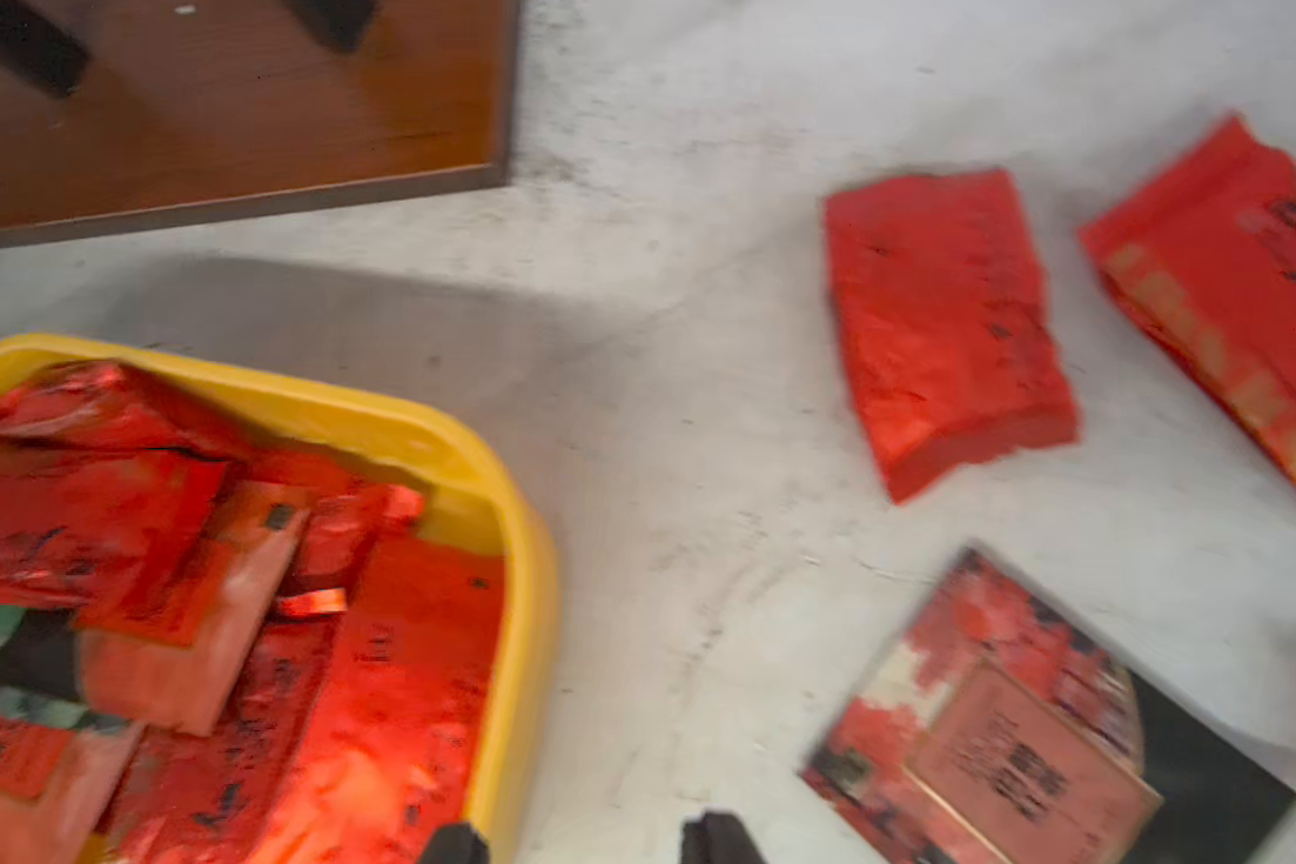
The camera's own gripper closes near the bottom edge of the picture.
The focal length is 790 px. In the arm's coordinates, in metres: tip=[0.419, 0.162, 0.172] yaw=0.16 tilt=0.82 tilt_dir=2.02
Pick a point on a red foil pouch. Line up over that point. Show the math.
Red foil pouch: pixel (94, 404)
Where the gripper would land: (738, 759)
Offset right in the picture ≈ -0.190 m
Offset up in the picture ≈ 0.098 m
Picture right, in the arm's axes = (cos(yaw), sin(yaw)) = (cos(0.16), sin(0.16)) = (0.987, 0.159)
Picture up, in the arm's axes = (-sin(yaw), cos(yaw)) = (-0.159, 0.987)
Move = offset right × picture right + offset up × picture up = -0.190 × (0.987, 0.159) + 0.098 × (-0.159, 0.987) = (-0.203, 0.067) m
Target = tip + move = (0.419, 0.162) + (-0.203, 0.067) = (0.216, 0.229) m
Length of the move = √((-0.203)² + 0.067²) = 0.214 m
Lined up before the move (within 0.02 m)? 0.214 ≥ 0.02, so no
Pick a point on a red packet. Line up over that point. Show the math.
Red packet: pixel (1246, 272)
Where the gripper would land: (738, 759)
Offset right in the picture ≈ 0.147 m
Offset up in the picture ≈ 0.120 m
Picture right, in the arm's axes = (cos(yaw), sin(yaw)) = (cos(0.16), sin(0.16)) = (0.987, 0.159)
Picture up, in the arm's axes = (-sin(yaw), cos(yaw)) = (-0.159, 0.987)
Move = offset right × picture right + offset up × picture up = 0.147 × (0.987, 0.159) + 0.120 × (-0.159, 0.987) = (0.126, 0.142) m
Target = tip + move = (0.419, 0.162) + (0.126, 0.142) = (0.545, 0.304) m
Length of the move = √(0.126² + 0.142²) = 0.190 m
Lined up before the move (within 0.02 m)? 0.190 ≥ 0.02, so no
